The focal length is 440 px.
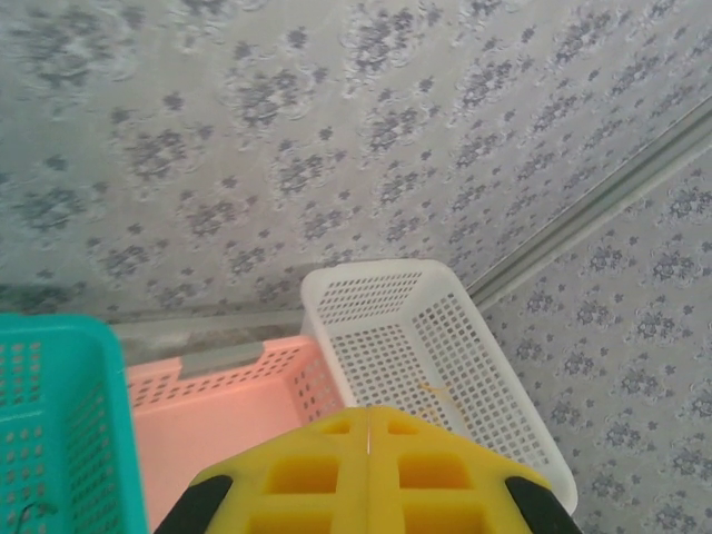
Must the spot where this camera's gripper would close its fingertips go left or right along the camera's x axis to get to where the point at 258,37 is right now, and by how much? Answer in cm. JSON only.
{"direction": "left", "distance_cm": 6.3}

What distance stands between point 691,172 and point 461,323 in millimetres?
364

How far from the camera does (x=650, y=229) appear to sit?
61.1 centimetres

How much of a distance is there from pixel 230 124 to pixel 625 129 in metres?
0.471

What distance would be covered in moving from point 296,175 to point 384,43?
0.129 m

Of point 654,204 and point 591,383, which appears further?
point 591,383

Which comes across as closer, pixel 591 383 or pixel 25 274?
pixel 25 274

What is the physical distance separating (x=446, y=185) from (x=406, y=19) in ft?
0.709

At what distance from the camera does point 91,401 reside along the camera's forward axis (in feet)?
1.085

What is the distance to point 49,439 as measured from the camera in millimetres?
360

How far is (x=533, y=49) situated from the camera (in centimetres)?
35.1

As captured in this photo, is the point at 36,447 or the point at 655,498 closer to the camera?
the point at 36,447

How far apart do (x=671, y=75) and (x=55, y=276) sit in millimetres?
633

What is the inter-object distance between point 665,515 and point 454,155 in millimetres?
589

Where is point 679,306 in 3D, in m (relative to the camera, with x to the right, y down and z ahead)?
(0.431, 0.053, 0.586)

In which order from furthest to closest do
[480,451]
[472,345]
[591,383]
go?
1. [591,383]
2. [472,345]
3. [480,451]

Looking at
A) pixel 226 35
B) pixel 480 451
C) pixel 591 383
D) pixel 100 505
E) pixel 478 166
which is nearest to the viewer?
pixel 480 451

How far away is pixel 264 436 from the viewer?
45.9 centimetres

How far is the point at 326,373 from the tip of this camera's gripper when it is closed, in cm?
36.5

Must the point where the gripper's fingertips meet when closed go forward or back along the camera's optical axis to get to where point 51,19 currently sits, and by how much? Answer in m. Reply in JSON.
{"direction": "forward", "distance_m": 0.119}

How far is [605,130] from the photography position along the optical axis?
508 mm

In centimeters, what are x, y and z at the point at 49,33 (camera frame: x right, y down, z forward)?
(-15.6, -11.7, 21.6)

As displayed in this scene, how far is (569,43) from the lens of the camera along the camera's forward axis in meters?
0.360

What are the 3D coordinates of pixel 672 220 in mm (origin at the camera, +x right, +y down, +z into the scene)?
(425, -64, 590)

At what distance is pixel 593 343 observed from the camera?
0.673 m

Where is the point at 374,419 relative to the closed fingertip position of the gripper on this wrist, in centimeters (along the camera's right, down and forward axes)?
(0.1, -0.6, -1.0)

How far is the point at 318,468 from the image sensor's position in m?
0.072
